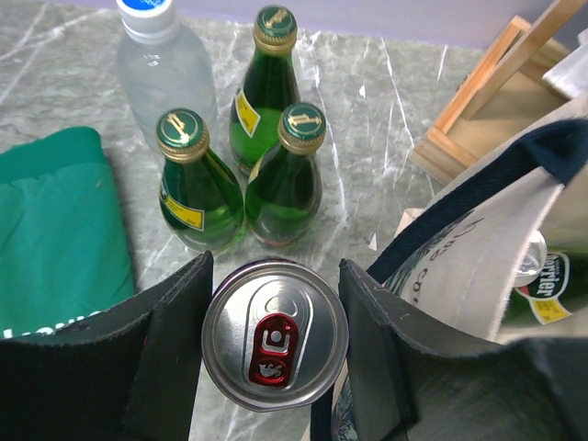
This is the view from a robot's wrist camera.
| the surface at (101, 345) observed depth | 2.4 in |
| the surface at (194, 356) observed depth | 4.6 in |
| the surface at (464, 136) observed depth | 17.3 in |
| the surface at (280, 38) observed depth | 8.9 in |
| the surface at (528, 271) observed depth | 9.3 in |
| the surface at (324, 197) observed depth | 15.7 in |
